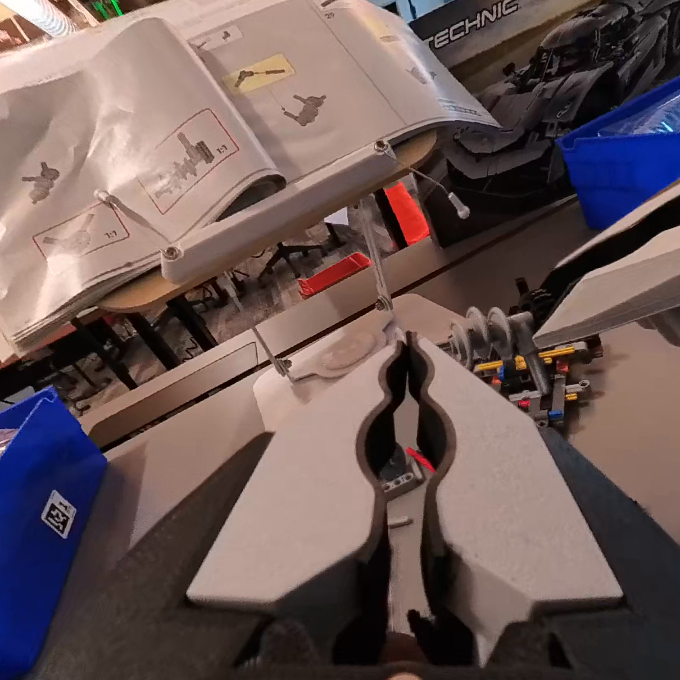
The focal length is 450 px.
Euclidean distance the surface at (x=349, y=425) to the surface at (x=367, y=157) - 34.1 centimeters.
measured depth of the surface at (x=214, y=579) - 6.6 centimeters.
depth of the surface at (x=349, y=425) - 9.6 centimeters.
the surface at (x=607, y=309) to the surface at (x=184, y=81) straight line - 40.3 centimeters.
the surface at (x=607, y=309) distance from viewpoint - 13.2 centimeters.
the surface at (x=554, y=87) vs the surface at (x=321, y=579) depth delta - 50.4 centimeters.
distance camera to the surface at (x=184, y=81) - 41.9 centimeters.
